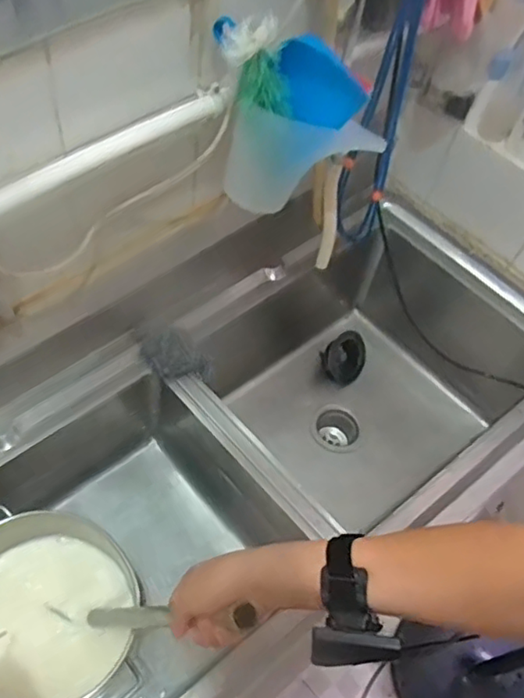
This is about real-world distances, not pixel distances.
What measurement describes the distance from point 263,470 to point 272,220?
0.455 m

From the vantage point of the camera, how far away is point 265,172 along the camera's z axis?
0.803 m

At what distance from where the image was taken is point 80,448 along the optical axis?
3.394ft

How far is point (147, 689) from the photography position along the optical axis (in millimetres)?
811

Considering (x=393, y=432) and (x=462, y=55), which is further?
(x=393, y=432)

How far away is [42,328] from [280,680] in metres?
0.580

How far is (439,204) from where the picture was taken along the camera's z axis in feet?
3.916

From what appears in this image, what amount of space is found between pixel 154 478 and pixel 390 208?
68.2 cm

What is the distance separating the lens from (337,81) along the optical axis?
744mm

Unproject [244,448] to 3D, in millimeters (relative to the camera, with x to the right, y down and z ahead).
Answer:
(-27, 151, 874)

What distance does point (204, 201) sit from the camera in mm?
936

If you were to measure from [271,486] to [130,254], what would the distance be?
40.7 cm

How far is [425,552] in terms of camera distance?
432mm

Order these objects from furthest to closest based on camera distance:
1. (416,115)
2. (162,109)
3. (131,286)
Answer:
(416,115), (131,286), (162,109)

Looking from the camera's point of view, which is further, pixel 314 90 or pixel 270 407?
pixel 270 407

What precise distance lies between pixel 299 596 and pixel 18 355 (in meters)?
0.553

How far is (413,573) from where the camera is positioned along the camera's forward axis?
43.1cm

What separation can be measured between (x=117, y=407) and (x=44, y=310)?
0.277m

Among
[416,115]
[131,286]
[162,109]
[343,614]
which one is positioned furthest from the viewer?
[416,115]

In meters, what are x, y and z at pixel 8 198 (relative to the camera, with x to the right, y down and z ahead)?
(-0.317, -0.183, 0.748)

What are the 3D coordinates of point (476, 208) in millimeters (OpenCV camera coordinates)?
(370, -236, 1148)

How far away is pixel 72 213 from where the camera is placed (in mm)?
819

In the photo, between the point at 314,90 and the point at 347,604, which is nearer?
the point at 347,604
